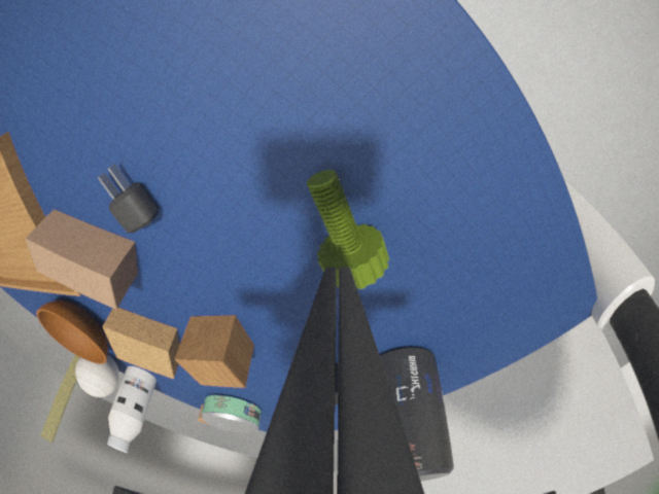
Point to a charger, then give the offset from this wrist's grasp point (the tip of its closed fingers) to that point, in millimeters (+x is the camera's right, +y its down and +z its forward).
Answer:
(130,203), offset (-121, -39, 27)

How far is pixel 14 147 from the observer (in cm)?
13.3

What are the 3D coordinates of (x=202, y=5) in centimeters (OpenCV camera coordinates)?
(-5.9, -11.3, 9.9)

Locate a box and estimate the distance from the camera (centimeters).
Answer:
(83,257), 15.9 centimeters

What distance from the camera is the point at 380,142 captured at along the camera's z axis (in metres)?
0.145

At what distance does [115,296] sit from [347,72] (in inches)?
8.15

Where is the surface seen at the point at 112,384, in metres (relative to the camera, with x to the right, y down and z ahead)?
(-0.289, 0.183, 0.297)

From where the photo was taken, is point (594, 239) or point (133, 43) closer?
point (133, 43)

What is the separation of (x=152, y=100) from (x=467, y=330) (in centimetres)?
29.9

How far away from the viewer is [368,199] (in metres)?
0.167

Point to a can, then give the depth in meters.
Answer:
(420, 408), 0.212 meters

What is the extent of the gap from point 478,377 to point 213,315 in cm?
31.4

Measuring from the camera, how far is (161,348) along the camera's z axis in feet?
0.777

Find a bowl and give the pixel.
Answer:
(71, 333)

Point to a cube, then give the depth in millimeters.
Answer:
(216, 351), 212 millimeters

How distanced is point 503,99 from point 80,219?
0.971ft

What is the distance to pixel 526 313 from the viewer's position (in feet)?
0.774

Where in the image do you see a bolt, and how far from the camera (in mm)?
(346, 234), 151 mm

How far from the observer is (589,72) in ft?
2.015

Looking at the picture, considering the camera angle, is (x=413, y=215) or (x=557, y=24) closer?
(x=413, y=215)

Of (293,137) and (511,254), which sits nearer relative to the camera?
(293,137)

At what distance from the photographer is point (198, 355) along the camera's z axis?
210mm

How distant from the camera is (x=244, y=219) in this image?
178mm
